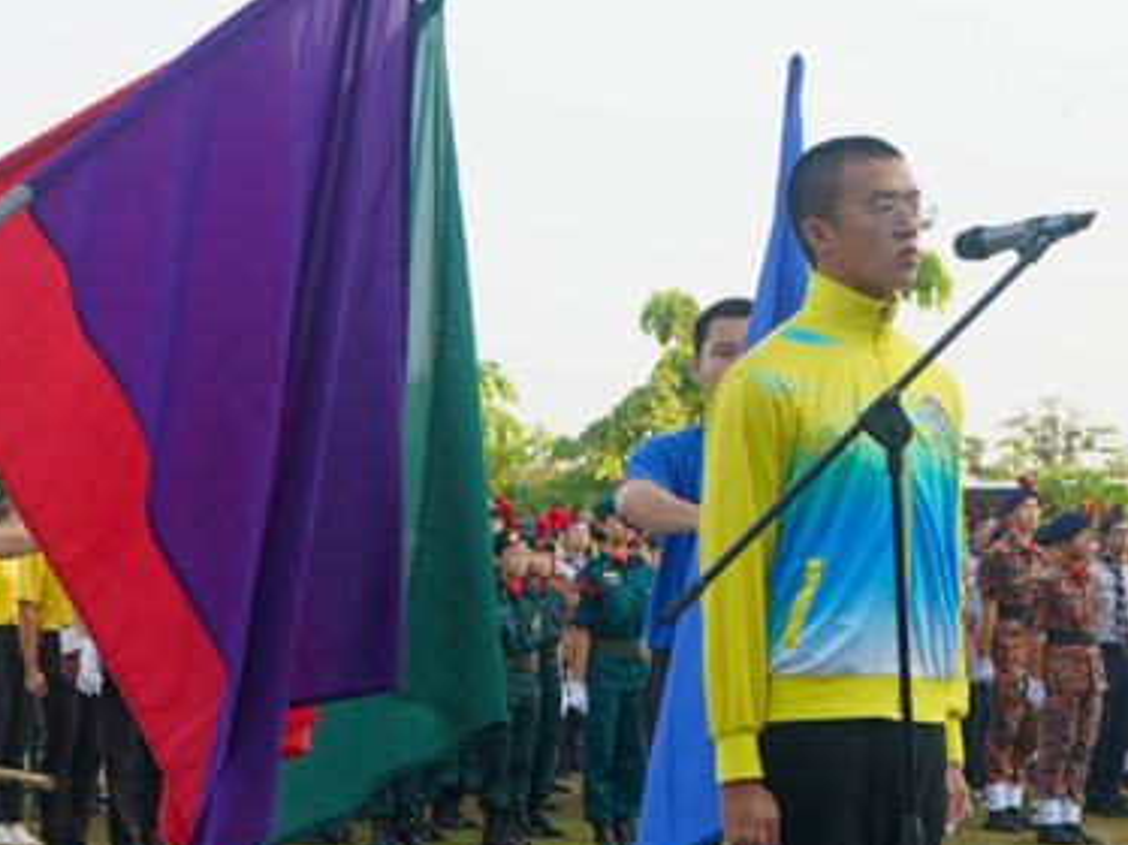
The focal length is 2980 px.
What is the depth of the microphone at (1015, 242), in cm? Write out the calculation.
Edge pixels: (952, 241), (1095, 218)
True size across the line of sight ~ 25.7 cm
Size in the image = sqrt((1095 - 952)**2 + (241 - 218)**2) = 145 px
Depth = focal length * true size / size in the image = 2980 * 25.7 / 145 = 528.2 cm
